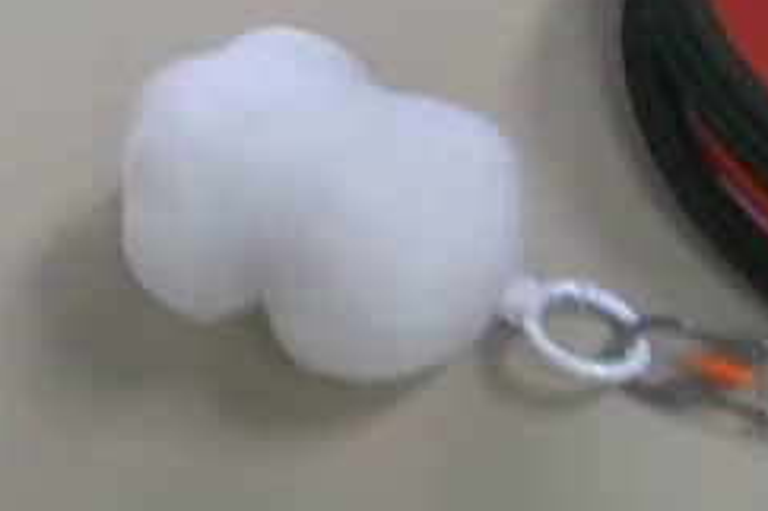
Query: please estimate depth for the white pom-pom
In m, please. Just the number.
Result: 0.191
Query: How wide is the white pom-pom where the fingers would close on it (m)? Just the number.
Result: 0.042
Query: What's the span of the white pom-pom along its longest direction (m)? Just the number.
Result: 0.065
